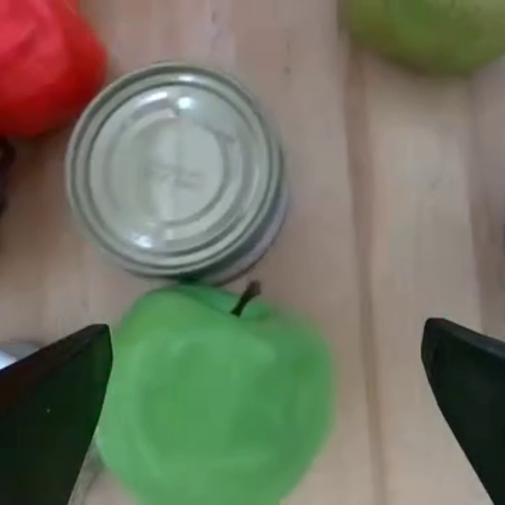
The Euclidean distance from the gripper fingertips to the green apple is 36 millimeters.
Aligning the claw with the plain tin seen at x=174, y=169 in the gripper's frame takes 27 millimeters left and 30 millimeters up.
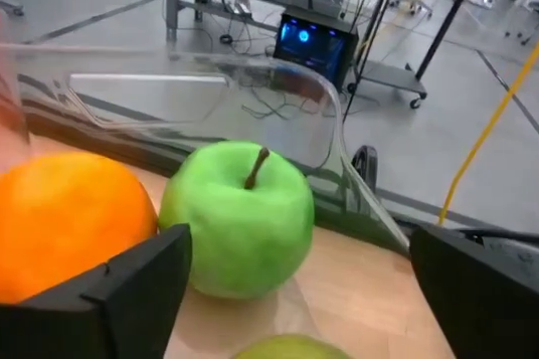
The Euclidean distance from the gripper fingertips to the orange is 88 millimeters.
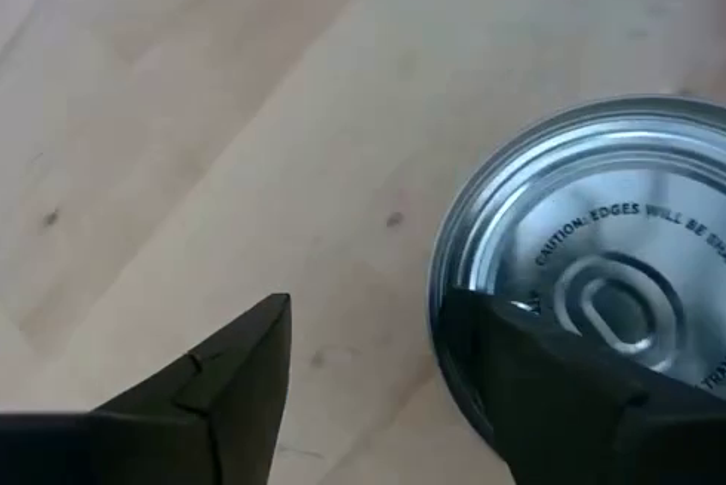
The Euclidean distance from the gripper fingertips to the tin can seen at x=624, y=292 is 58 millimeters.
